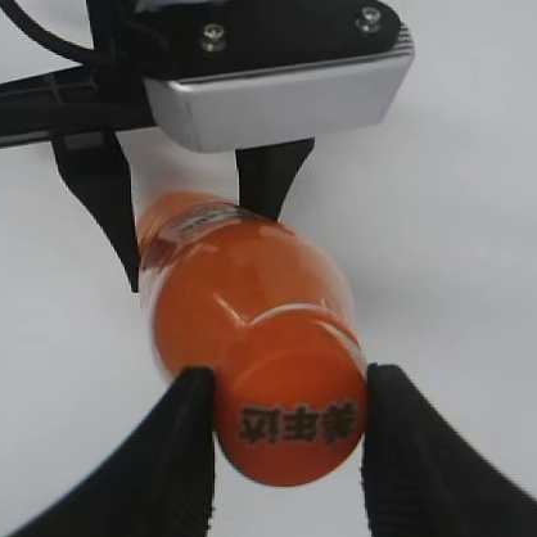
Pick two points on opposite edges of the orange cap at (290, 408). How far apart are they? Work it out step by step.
Real size ≈ 3.3 cm
Endpoints: (290, 310), (290, 486)
Size in the image = 486 - 310 = 176 px
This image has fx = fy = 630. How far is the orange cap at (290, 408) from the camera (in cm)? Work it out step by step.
Distance = focal length × real size / size in the image = 630 × 3.3 / 176 = 11.8 cm
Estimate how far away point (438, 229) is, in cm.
39.2
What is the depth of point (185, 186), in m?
0.349
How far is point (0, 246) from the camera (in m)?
0.332
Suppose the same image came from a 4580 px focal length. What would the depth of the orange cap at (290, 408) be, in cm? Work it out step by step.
Distance = focal length × real size / size in the image = 4580 × 3.3 / 176 = 85.9 cm
